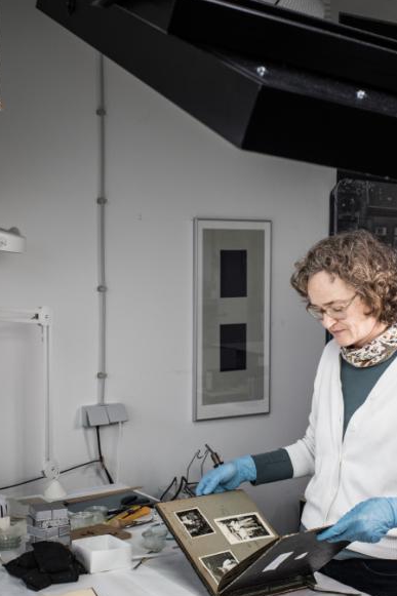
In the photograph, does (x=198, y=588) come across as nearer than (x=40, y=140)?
Yes

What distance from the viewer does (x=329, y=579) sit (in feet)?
6.92

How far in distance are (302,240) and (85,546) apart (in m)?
2.07

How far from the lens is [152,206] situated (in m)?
3.54

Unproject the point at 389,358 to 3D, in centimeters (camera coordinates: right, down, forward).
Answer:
(47, 15, 215)

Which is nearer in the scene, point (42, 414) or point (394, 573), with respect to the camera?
point (394, 573)

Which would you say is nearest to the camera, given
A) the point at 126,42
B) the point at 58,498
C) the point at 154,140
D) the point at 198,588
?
the point at 126,42

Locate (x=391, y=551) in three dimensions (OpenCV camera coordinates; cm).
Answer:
(46, 61, 206)

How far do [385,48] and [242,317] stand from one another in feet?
9.37

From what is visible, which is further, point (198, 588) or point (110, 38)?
point (198, 588)

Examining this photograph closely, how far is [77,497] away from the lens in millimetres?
3001

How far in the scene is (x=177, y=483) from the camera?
361 centimetres

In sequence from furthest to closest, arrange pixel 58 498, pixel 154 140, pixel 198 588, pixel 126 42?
1. pixel 154 140
2. pixel 58 498
3. pixel 198 588
4. pixel 126 42

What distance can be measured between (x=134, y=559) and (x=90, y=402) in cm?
120

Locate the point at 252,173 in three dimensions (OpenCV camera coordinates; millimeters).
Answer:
(237, -539, 3799)

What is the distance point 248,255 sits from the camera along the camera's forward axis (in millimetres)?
3797

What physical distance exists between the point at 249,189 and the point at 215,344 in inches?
27.2

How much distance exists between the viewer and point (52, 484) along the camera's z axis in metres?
2.94

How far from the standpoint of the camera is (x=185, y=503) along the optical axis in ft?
7.25

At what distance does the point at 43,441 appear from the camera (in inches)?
129

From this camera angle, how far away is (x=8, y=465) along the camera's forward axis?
3241 mm

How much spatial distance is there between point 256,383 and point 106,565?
1.72 metres

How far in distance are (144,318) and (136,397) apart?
32 cm
